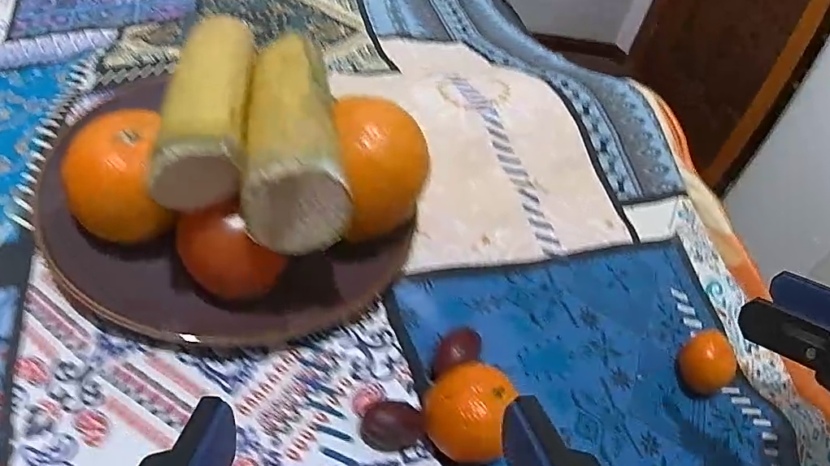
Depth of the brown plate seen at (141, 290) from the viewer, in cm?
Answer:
19.5 cm or so.
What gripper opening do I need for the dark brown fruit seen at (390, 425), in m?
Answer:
Close to 0.023 m.
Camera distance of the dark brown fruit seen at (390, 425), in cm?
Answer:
It's 17.5 cm away.
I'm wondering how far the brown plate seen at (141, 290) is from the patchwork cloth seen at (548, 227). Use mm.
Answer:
Looks like 217 mm.
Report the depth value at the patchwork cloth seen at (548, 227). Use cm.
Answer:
That's 27.6 cm.
